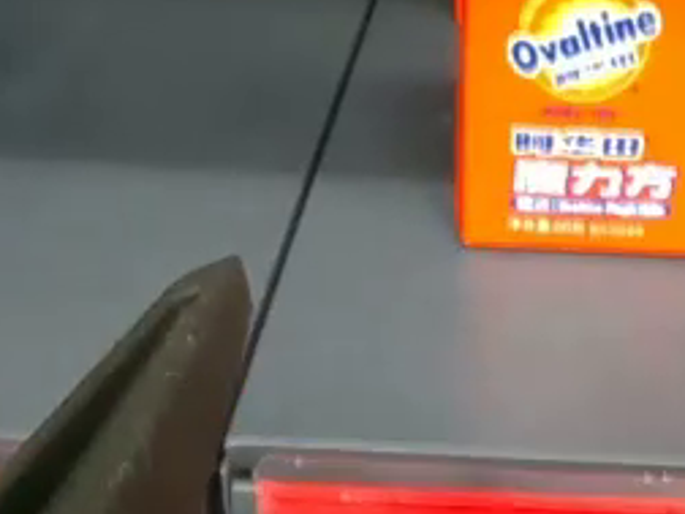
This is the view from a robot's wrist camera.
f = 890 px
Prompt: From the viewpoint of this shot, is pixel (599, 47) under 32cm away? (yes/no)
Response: yes

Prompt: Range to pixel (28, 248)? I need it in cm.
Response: The camera is 30.3cm from pixel (28, 248).

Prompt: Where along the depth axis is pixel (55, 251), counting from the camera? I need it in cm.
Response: 30.1cm or so.

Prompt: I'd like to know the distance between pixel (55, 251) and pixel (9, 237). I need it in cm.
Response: Close to 1.8cm.

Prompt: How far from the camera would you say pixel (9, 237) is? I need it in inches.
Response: The camera is 12.2in from pixel (9, 237).

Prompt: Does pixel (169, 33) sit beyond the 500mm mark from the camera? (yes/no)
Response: no

